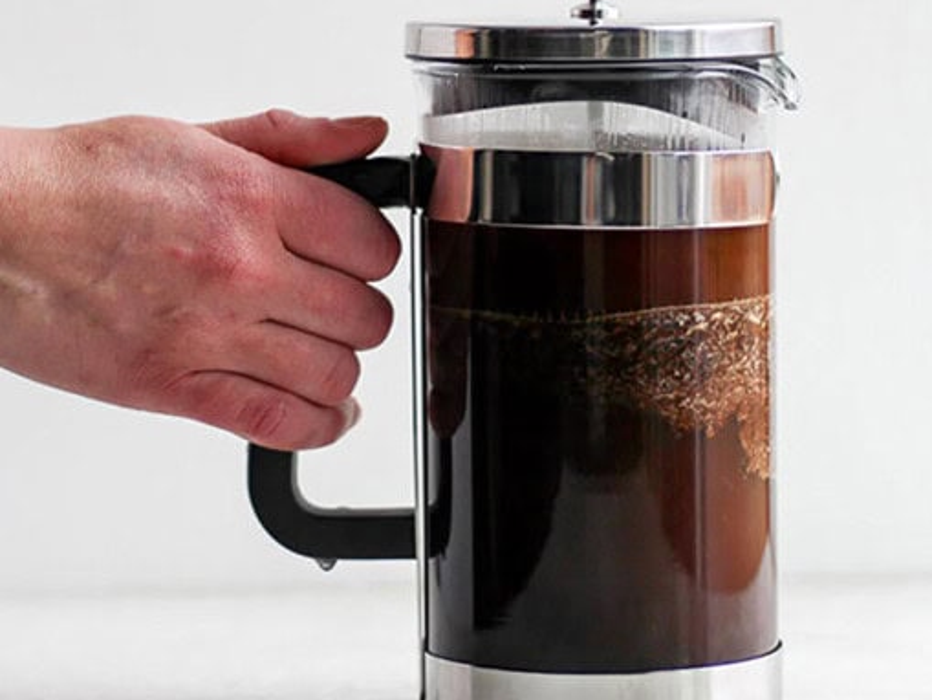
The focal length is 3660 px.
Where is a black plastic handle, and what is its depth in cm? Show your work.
Pixel: (281, 468)
Opposite edges: (317, 559), (383, 156)
Span in pixels = √((383 - 317)² + (559 - 156)²) = 408 px
True span ≈ 12.2 cm
Depth = focal length · true span / span in pixels = 3660 · 12.2 / 408 = 109.4 cm
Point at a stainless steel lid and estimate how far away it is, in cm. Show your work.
Pixel: (592, 43)
Opposite edges: (405, 43), (779, 39)
Span in pixels = √((779 - 405)² + (43 - 39)²) = 374 px
True span ≈ 10.5 cm
Depth = focal length · true span / span in pixels = 3660 · 10.5 / 374 = 102.8 cm
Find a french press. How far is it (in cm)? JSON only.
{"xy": [586, 378], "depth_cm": 103.5}
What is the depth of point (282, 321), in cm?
107.2
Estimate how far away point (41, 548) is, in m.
1.361
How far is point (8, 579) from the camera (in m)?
1.360
